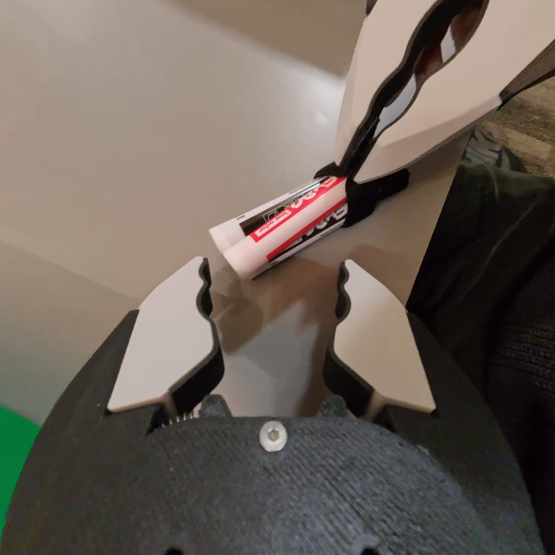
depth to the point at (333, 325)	0.151 meters
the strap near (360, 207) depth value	0.143 meters
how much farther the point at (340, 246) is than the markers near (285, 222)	0.035 meters
